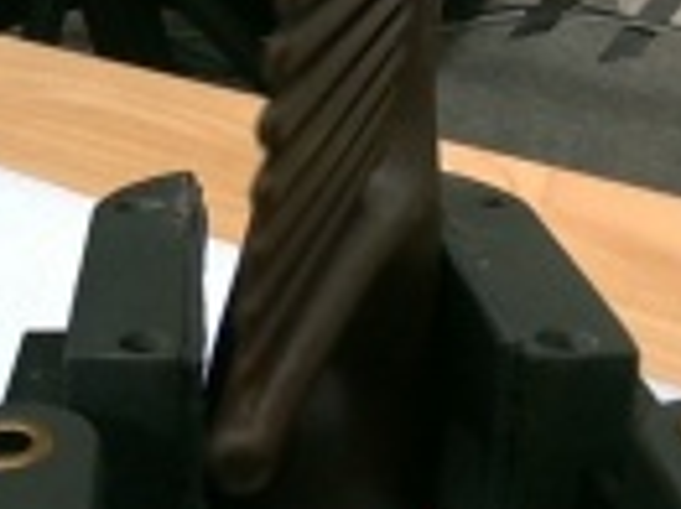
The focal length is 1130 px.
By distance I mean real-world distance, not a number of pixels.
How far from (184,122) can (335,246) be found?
42.9cm

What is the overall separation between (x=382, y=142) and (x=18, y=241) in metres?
0.365

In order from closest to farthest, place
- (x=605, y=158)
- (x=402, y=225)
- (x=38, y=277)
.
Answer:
(x=402, y=225), (x=38, y=277), (x=605, y=158)

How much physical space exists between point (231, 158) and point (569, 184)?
13.9 centimetres

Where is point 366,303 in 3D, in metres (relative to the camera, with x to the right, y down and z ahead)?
(0.002, 0.004, 0.087)

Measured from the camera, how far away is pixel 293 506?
0.089 metres

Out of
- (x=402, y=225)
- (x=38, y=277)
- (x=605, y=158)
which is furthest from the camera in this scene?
(x=605, y=158)

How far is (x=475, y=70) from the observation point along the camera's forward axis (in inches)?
63.70

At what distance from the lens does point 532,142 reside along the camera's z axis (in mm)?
1494

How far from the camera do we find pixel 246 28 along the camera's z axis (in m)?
1.473

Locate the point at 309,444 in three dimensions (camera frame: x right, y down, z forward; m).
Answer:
(-0.003, 0.015, 0.088)

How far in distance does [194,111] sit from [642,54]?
1194 millimetres

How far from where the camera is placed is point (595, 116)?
151.5 centimetres

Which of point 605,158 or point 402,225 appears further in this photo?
point 605,158

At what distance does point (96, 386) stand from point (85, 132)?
17.65 inches

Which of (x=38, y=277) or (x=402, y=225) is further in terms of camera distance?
(x=38, y=277)

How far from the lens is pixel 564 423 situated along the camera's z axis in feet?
0.262

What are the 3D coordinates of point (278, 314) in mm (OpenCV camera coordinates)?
(-5, 4, 82)

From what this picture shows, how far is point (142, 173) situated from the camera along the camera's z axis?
481 millimetres

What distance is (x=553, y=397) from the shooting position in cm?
7.9

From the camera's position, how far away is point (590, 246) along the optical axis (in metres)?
0.416
